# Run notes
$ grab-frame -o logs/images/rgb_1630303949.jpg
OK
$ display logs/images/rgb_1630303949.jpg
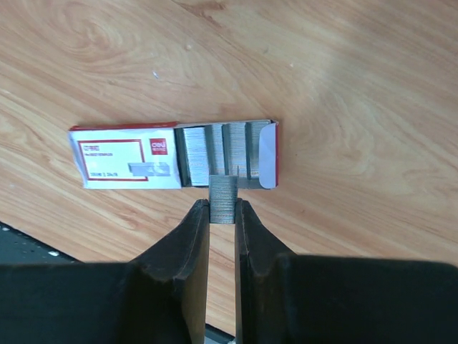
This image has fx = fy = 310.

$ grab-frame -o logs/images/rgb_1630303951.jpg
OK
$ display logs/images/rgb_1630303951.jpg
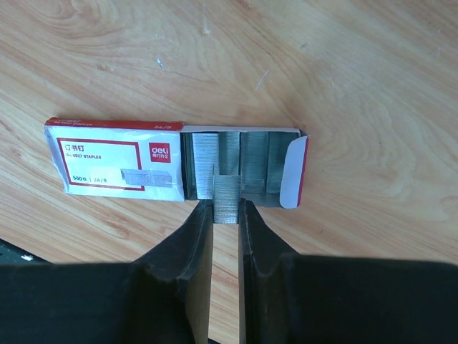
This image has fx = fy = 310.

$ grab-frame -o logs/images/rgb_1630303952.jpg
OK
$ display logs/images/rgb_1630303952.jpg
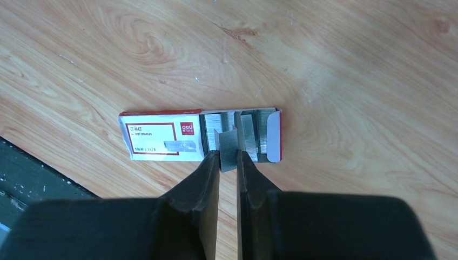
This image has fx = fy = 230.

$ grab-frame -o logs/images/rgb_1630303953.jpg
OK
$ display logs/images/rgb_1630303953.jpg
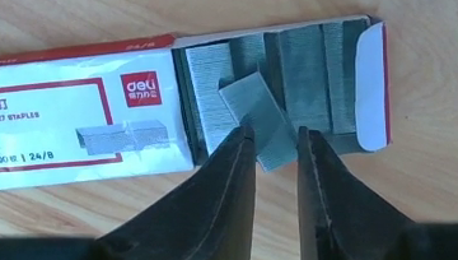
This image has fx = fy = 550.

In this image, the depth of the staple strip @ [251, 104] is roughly 15.4 centimeters.
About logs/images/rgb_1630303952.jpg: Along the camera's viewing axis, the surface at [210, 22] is 15.3 centimeters out.
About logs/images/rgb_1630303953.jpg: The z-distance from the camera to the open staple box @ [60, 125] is 16.2 centimeters.
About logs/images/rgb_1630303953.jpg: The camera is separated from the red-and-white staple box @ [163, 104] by 15.7 centimeters.
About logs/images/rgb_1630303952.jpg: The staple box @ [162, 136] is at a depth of 17.8 centimeters.
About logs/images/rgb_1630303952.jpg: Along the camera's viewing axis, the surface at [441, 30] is 12.8 centimeters out.
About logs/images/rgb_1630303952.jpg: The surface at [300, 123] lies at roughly 16.4 centimeters from the camera.
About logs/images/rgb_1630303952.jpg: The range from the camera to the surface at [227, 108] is 17.2 centimeters.
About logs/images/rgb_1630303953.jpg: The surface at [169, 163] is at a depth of 16.6 centimeters.
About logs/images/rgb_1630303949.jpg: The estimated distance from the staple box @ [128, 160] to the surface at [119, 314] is 15.9 centimeters.
